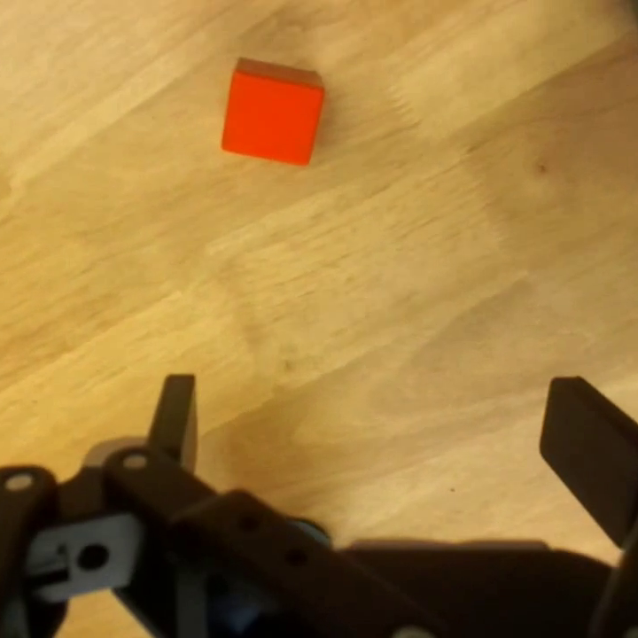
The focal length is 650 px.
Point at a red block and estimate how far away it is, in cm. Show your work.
Location: (273, 117)
Opposite edges: (264, 158), (281, 65)
Size in the image = sqrt((281 - 264)**2 + (158 - 65)**2) = 95 px
Actual size ~ 3.5 cm
Depth = focal length * actual size / size in the image = 650 * 3.5 / 95 = 23.9 cm
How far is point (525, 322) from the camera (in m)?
0.307
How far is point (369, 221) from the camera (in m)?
0.286
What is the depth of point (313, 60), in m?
0.254
